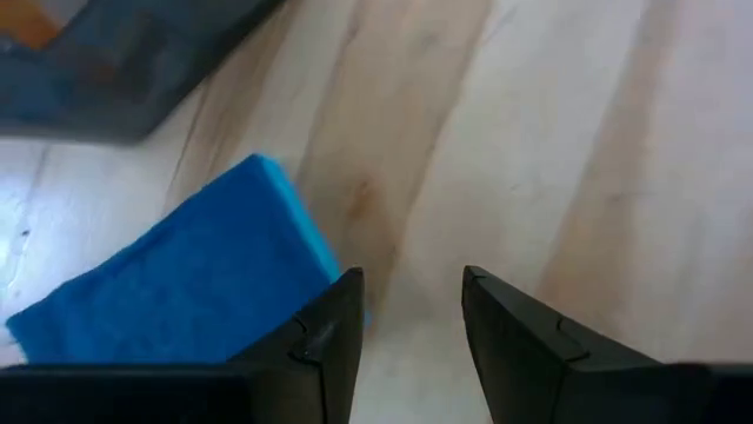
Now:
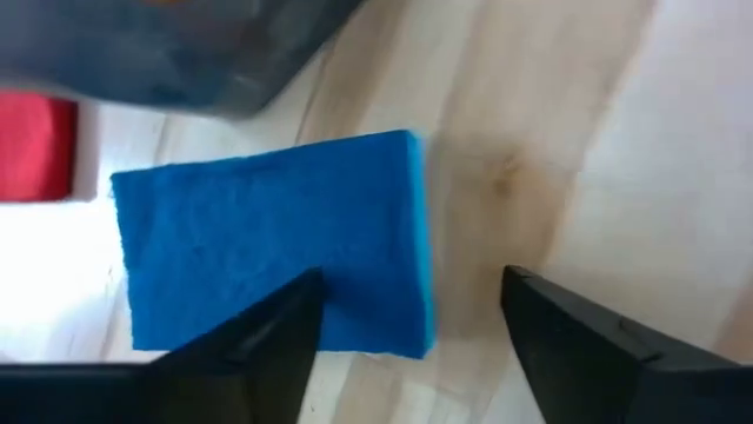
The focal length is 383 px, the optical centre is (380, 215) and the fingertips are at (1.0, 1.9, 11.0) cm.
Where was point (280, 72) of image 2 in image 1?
[161, 105]
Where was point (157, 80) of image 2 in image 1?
[29, 109]
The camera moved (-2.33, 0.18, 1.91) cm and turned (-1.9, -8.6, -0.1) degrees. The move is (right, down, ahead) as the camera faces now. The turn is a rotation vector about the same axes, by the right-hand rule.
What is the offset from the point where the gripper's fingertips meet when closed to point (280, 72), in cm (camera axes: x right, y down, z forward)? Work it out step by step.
Match in image 1: (161, 105)
Lens distortion: small
With the camera's turn undone = (161, 105) rotated by (1.9, 8.6, 0.1) degrees = (230, 99)
Disparity in x = 230 − 280 = -50 px
Pixels from centre = 230 − 380 = -150 px
Depth = (focal length × move right − pixels from centre × move ahead) / disparity = (383 × (-2.33) − (-150) × 1.91) / (-50) = (-892.39 − (-286.5)) / (-50) = -605.89 / (-50) = 12.1 cm
Right of the camera = (x − centre x) × depth / focal length = (280 − 380) × 12.1 / 383 = -3.2 cm
Down from the camera = (y − centre y) × depth / focal length = (72 − 215) × 12.1 / 383 = -4.5 cm
From the fingertips = (right, down, depth) − fingertips = (-3.2, -4.5, 12.1) − (1.0, 1.9, 11.0) = (-4.2, -6.4, 1.1) cm
Between the fingers? no
